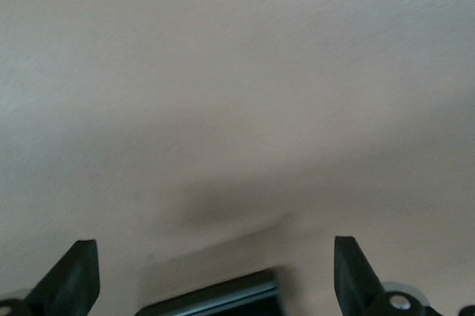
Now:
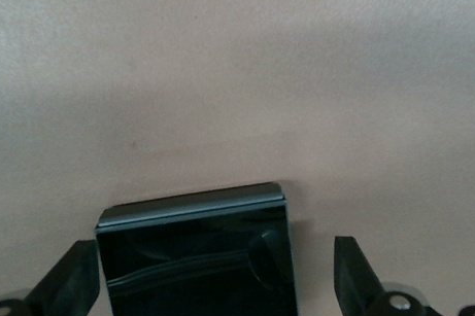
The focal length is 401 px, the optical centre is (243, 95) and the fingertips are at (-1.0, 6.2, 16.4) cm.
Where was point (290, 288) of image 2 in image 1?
out of view
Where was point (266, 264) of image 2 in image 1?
out of view
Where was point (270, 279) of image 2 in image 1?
out of view
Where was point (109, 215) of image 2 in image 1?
out of view
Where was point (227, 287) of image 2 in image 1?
out of view
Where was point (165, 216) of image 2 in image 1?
[184, 315]
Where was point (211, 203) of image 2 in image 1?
[220, 298]
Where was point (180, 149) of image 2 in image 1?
[189, 254]
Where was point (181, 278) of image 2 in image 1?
out of view
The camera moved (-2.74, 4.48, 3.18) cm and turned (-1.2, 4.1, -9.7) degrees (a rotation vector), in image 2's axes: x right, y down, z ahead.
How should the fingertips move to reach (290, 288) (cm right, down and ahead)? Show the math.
In image 1: out of view, so can't triangulate
Depth by eye ≈ 15.5 cm
Right of the camera = (x − centre x) × depth / focal length = (290 − 243) × 15.5 / 401 = 1.8 cm
Down from the camera = (y − centre y) × depth / focal length = (288 − 95) × 15.5 / 401 = 7.5 cm
From the fingertips = (right, down, depth) − fingertips = (1.8, 7.5, 15.5) − (-1.0, 6.2, 16.4) = (2.8, 1.3, -0.9) cm
If I closed now, would that point be between the fingertips? maybe
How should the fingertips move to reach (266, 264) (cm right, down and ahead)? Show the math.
In image 1: out of view, so can't triangulate
Depth by eye ≈ 15.2 cm
Right of the camera = (x − centre x) × depth / focal length = (266 − 243) × 15.2 / 401 = 0.9 cm
Down from the camera = (y − centre y) × depth / focal length = (264 − 95) × 15.2 / 401 = 6.4 cm
From the fingertips = (right, down, depth) − fingertips = (0.9, 6.4, 15.2) − (-1.0, 6.2, 16.4) = (1.9, 0.2, -1.2) cm
If I closed now, would that point be between the fingertips? yes
